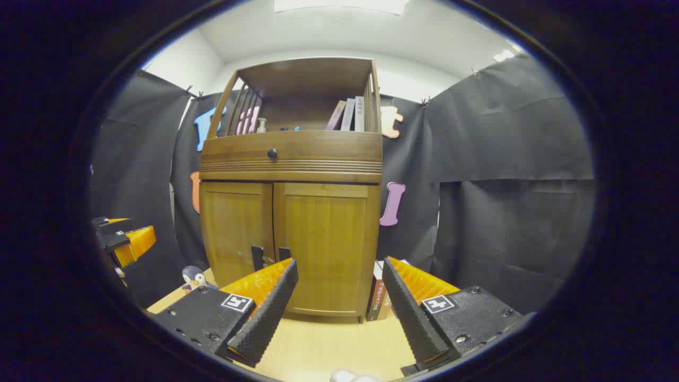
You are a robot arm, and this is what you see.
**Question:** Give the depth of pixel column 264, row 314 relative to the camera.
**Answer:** 6.4 centimetres.

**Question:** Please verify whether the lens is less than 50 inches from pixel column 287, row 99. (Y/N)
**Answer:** Y.

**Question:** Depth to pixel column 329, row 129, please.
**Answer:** 62.8 centimetres.

